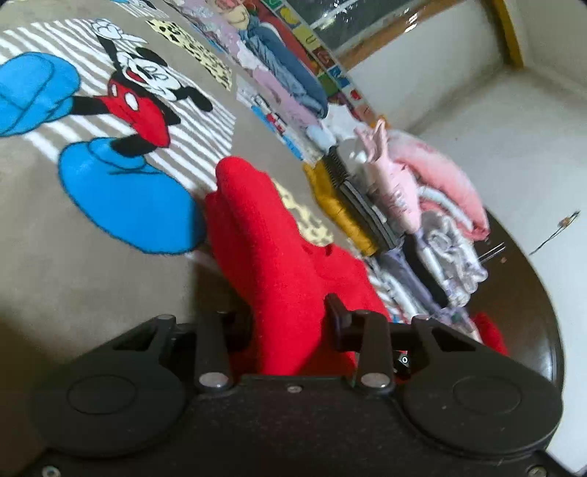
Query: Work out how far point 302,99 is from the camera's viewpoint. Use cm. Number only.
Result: 113.9
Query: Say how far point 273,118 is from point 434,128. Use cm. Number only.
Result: 157.3
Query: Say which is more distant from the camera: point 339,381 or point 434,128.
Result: point 434,128
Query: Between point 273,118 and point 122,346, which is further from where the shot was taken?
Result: point 273,118
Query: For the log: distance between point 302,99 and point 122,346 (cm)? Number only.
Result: 126.0
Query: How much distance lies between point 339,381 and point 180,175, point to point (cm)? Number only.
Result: 18.8
